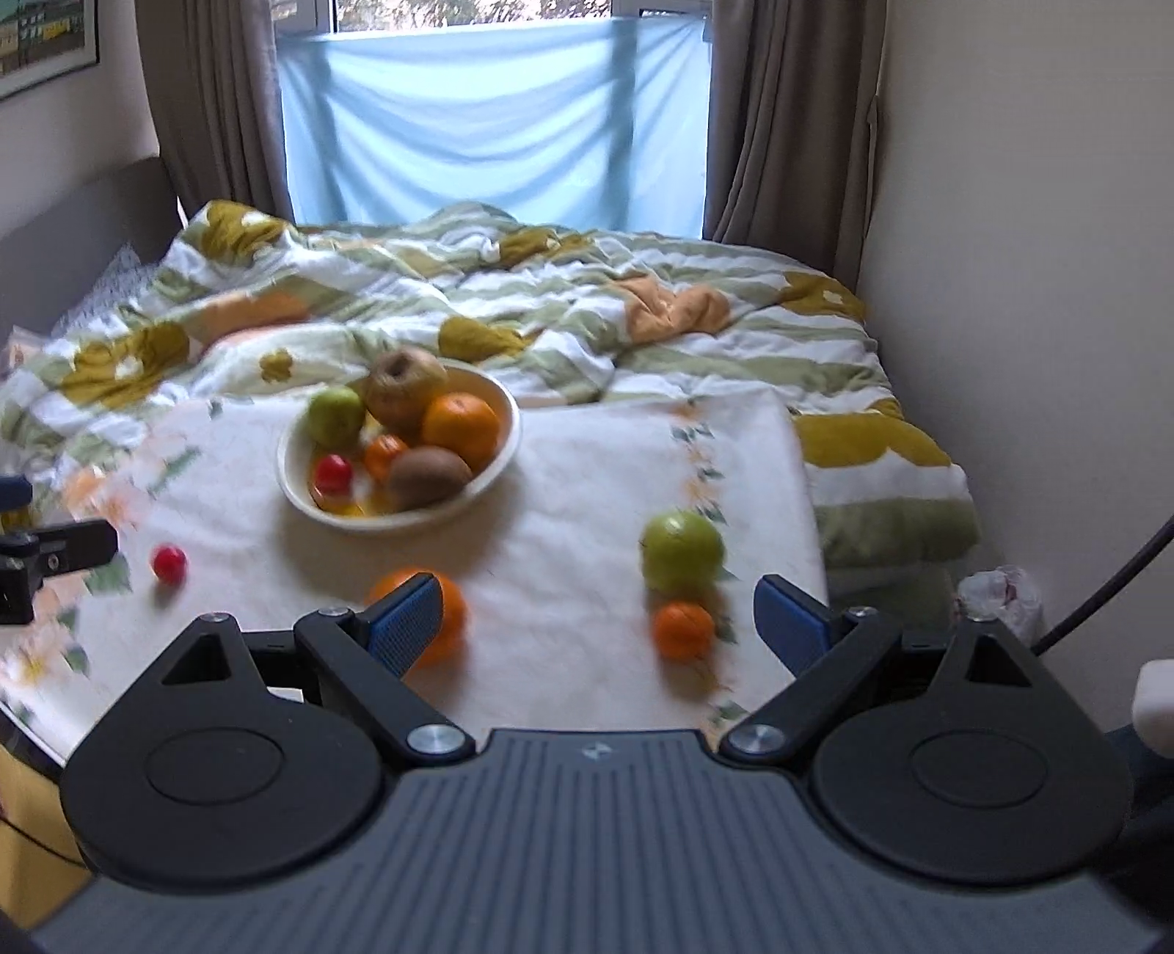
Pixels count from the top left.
Input: If this photo were printed on thin paper and viewed through the back against a light, would the green apple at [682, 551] appear to the right or left of the kiwi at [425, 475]?
Output: left
Input: If the green apple were moved to the other side of the kiwi, which way would it travel in the picture, left or right?
Output: left
